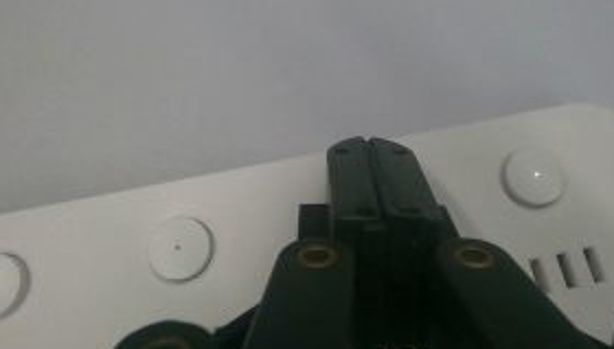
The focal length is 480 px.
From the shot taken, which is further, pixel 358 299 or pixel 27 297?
pixel 27 297

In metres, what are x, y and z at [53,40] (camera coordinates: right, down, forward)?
(-0.087, -0.046, 0.162)

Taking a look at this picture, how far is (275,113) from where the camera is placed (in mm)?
153

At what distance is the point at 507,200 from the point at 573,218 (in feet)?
0.050

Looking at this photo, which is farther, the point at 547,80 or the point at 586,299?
the point at 547,80

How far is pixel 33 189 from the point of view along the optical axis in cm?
14.8

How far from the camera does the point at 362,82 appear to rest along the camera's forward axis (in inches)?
6.13

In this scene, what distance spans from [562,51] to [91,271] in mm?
157

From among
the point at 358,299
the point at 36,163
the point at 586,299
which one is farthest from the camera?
the point at 36,163

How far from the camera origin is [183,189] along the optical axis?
11.4 cm

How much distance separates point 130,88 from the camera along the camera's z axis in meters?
0.157

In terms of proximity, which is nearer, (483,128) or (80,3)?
(483,128)

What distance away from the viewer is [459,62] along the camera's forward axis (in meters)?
0.157

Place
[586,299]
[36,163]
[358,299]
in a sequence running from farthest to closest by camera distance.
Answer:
[36,163], [586,299], [358,299]

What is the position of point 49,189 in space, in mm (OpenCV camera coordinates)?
(-79, 5, 148)

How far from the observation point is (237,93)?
15.5 cm

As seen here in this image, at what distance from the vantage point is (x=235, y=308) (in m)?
0.106

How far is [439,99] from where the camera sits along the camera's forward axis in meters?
0.153

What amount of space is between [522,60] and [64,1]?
16.1 centimetres

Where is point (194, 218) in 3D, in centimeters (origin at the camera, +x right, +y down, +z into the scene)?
(-2.6, 1.0, 11.2)

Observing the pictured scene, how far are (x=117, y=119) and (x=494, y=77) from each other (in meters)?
0.124

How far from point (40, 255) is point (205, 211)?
0.039m

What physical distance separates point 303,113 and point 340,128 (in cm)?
1.3
